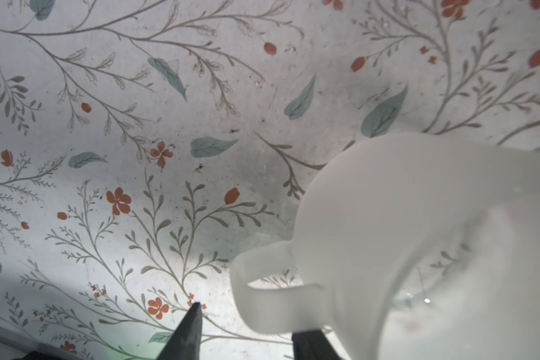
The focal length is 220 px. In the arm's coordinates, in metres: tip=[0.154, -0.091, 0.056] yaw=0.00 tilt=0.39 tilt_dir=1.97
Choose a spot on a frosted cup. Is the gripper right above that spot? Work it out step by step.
Frosted cup: pixel (434, 272)
Where the gripper would land: (255, 266)
Gap right in the picture ≈ 0.105 m
Gap up in the picture ≈ 0.004 m
Picture right, in the arm's axes = (cos(yaw), sin(yaw)) = (cos(0.00), sin(0.00)) = (1.000, 0.000)
Picture up, in the arm's axes = (-sin(yaw), cos(yaw)) = (0.000, 1.000)
Move = gap right × picture right + gap up × picture up = 0.105 × (1.000, 0.000) + 0.004 × (0.000, 1.000) = (0.105, 0.004) m
Target = tip + move = (0.154, -0.091) + (0.105, 0.004) = (0.259, -0.087) m
Length of the move = √(0.105² + 0.004²) = 0.105 m
Lined up (within 0.02 m)? 0.105 ≥ 0.02, so no
